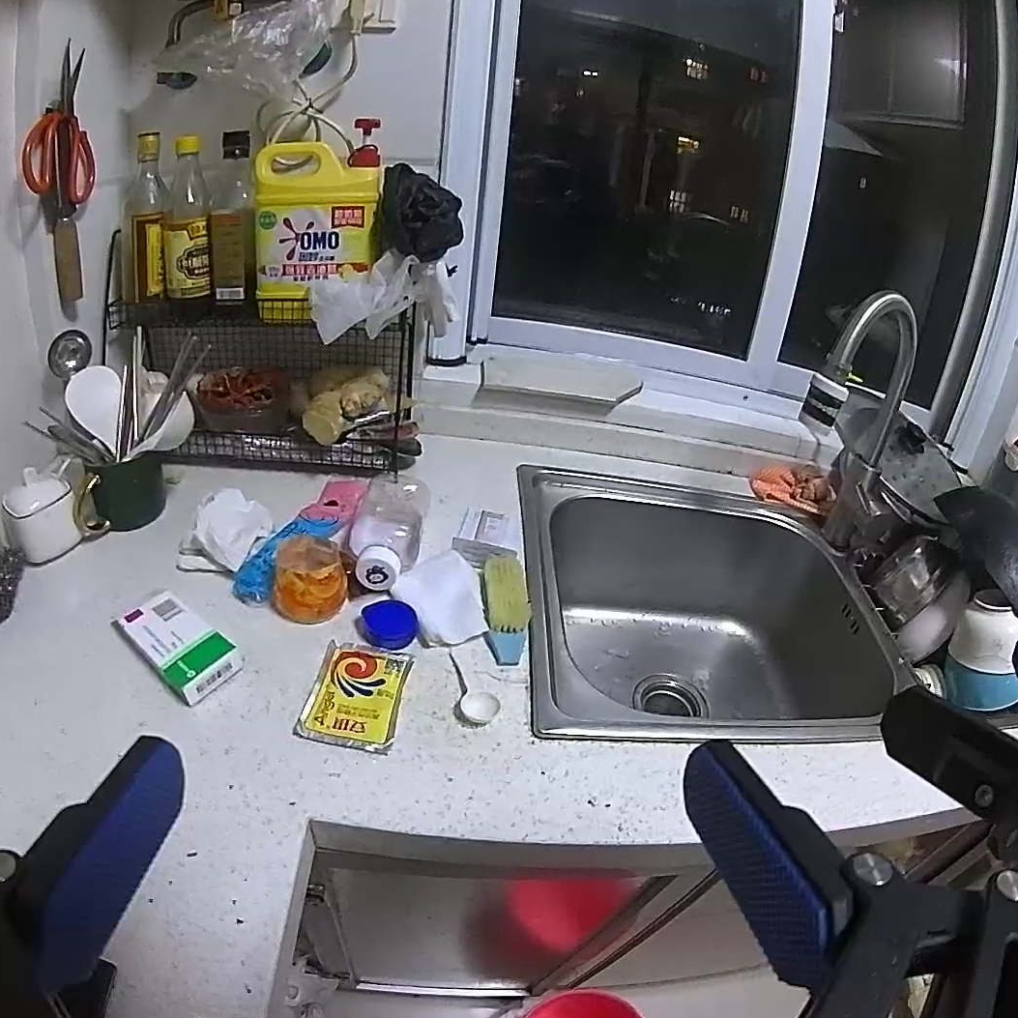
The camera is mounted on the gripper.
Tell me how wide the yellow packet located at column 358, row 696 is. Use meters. 0.068
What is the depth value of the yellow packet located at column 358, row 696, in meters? 0.433
